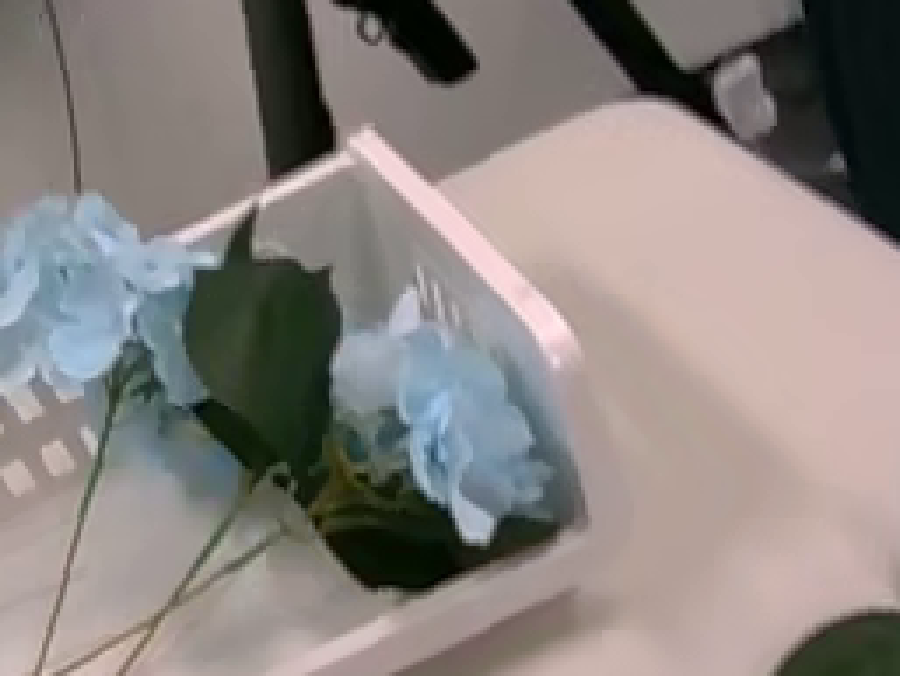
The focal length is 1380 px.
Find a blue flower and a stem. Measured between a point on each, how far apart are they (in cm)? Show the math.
Blue flower: at (442, 415), depth ~ 54.2 cm
Stem: at (250, 492), depth ~ 71.4 cm
Difference across the image ~ 8.6 cm
Depth difference = 71.4 - 54.2 = 17.2 cm
Distance = sqrt(difference across the image**2 + depth difference**2) = sqrt(8.6**2 + 17.2**2) = 19.2 cm
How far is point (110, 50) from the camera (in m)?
1.97
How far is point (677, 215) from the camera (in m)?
0.79
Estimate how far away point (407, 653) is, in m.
0.57
